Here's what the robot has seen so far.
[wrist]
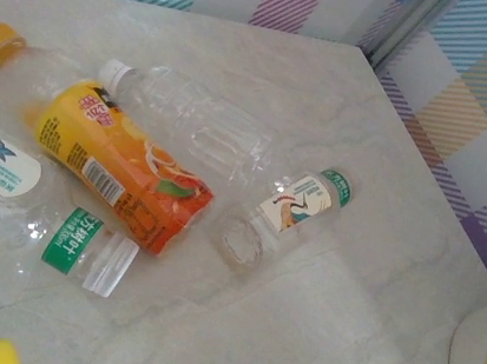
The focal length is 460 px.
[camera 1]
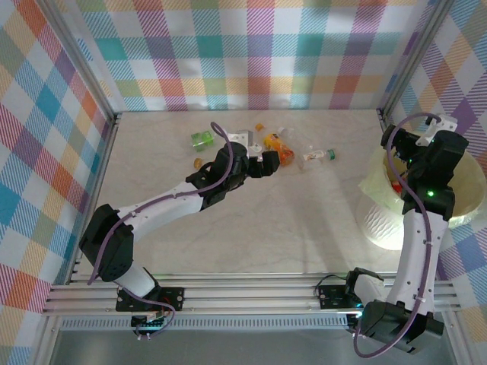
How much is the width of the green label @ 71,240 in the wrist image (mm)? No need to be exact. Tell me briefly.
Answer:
Around 18 millimetres across.
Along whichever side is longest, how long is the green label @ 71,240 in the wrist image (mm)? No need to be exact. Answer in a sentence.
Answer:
I'd guess 39 millimetres.
